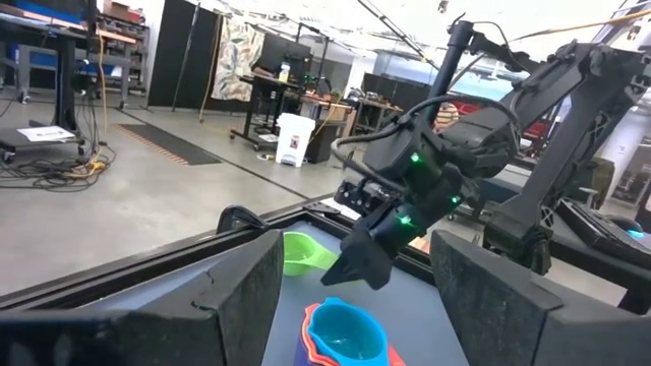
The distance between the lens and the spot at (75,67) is 2.85m.
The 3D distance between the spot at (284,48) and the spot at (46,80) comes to 2.79m.
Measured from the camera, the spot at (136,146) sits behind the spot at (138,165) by 0.46m.
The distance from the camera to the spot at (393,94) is 5.55m.
